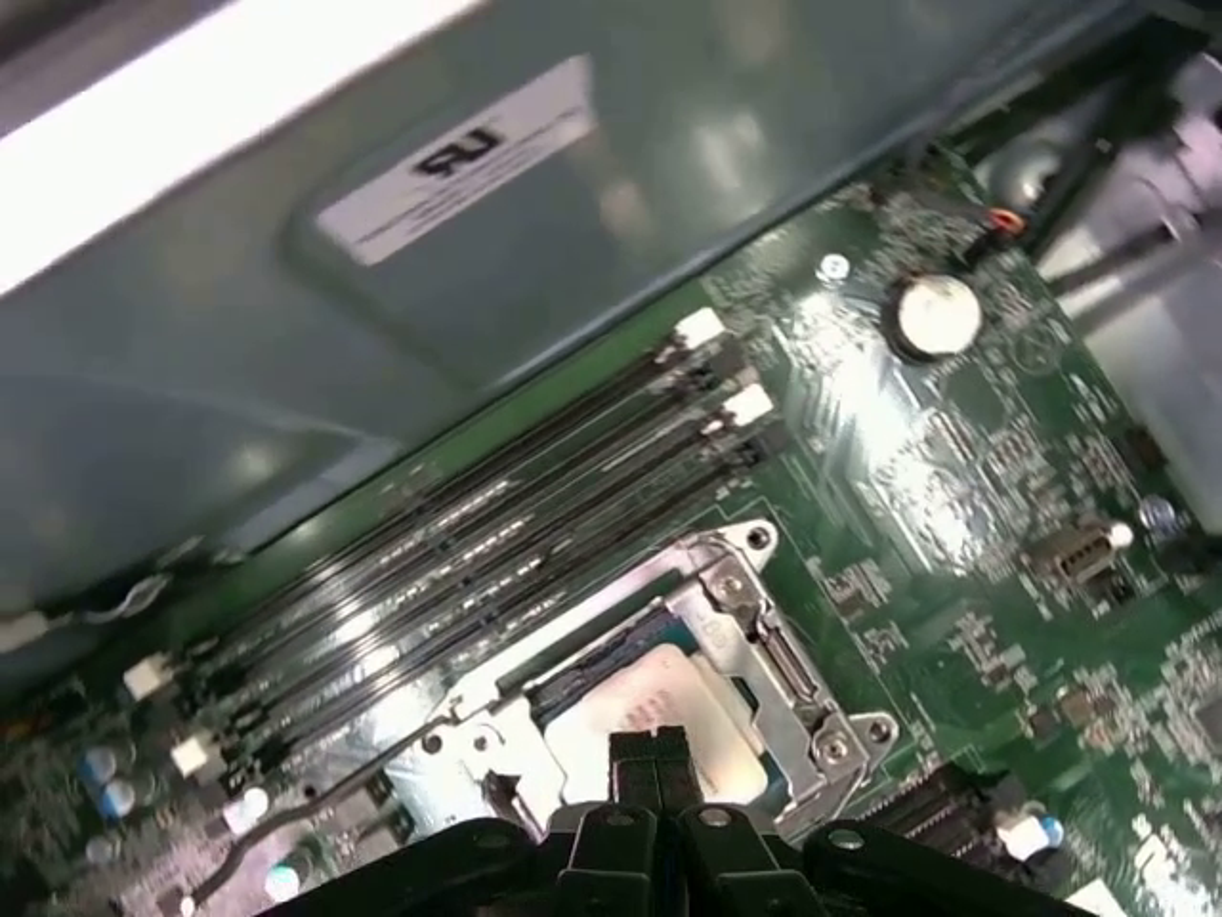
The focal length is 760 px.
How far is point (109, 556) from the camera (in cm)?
14.0
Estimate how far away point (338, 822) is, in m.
0.182
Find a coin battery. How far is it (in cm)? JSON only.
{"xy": [936, 316], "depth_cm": 18.2}
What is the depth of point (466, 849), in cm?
9.3
